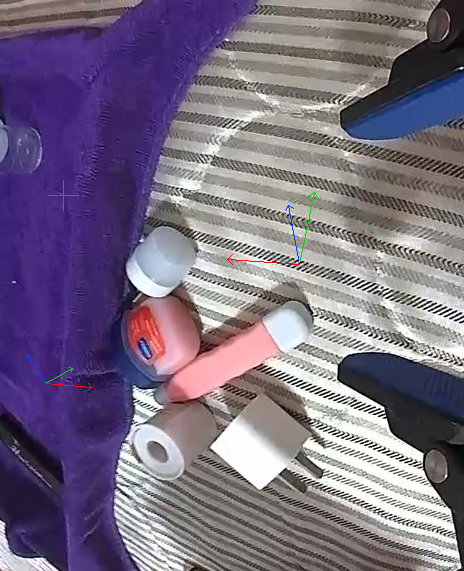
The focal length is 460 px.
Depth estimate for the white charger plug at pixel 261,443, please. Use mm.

about 170 mm

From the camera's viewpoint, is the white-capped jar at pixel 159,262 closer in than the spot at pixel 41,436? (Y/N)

Y

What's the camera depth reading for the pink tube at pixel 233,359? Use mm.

about 183 mm

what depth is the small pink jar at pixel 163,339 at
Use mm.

about 186 mm

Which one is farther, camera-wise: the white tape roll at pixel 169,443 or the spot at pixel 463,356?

the white tape roll at pixel 169,443

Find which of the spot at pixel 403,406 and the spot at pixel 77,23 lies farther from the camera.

the spot at pixel 77,23

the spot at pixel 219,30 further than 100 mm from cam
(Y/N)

Y

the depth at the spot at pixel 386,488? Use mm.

about 174 mm

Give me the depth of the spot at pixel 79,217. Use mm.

about 169 mm

